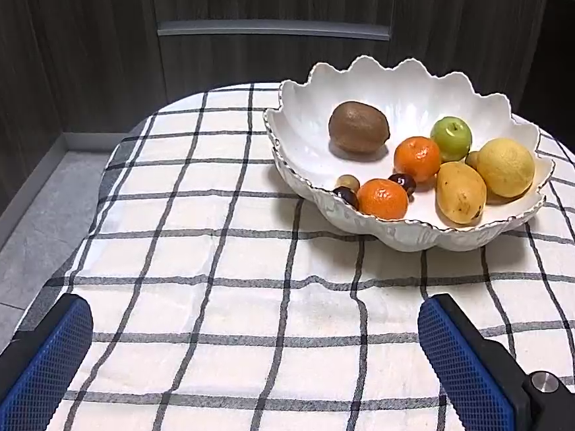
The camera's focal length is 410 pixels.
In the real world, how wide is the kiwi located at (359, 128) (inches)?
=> About 2.5 inches.
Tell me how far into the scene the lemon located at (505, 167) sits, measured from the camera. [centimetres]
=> About 31.6 centimetres.
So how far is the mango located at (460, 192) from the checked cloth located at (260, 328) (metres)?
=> About 0.206 metres.
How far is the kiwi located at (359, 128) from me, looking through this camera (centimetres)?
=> About 39.3 centimetres.
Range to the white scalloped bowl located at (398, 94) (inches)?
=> About 18.3 inches.
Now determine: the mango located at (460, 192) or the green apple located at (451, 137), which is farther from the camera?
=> The green apple.
